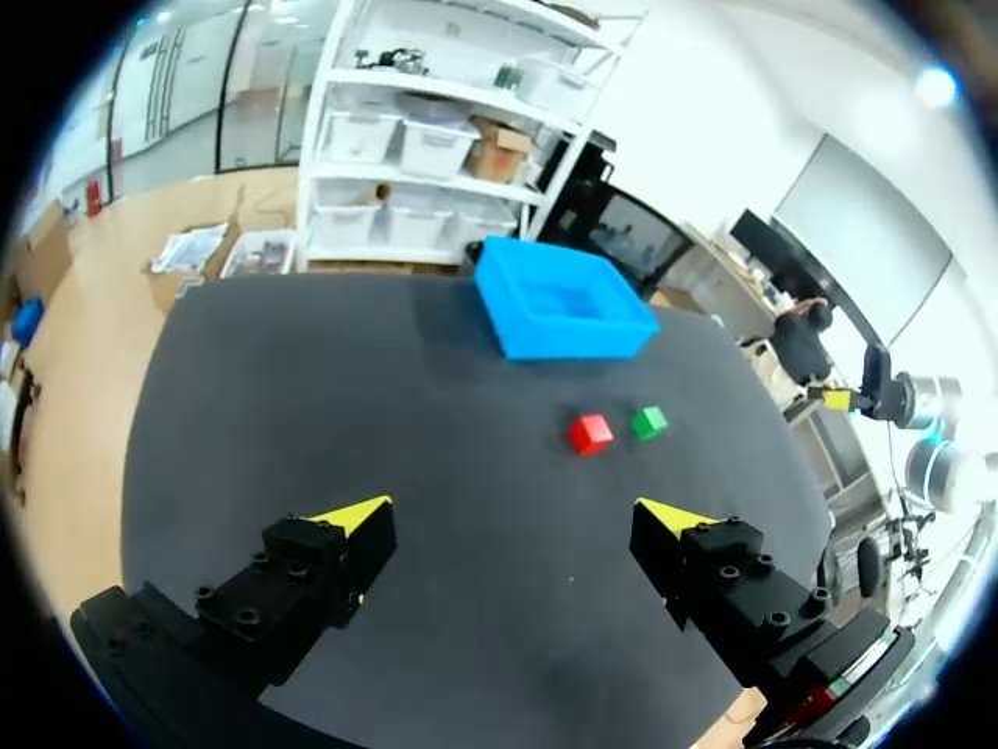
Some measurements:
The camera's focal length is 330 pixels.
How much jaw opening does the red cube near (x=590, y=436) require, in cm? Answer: Maybe 4 cm.
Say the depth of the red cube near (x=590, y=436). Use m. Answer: Its depth is about 0.32 m.
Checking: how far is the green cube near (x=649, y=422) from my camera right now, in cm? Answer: Roughly 37 cm.
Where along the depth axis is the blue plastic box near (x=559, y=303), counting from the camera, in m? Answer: 0.50 m, roughly.
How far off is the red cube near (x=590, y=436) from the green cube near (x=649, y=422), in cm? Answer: My estimate is 10 cm.
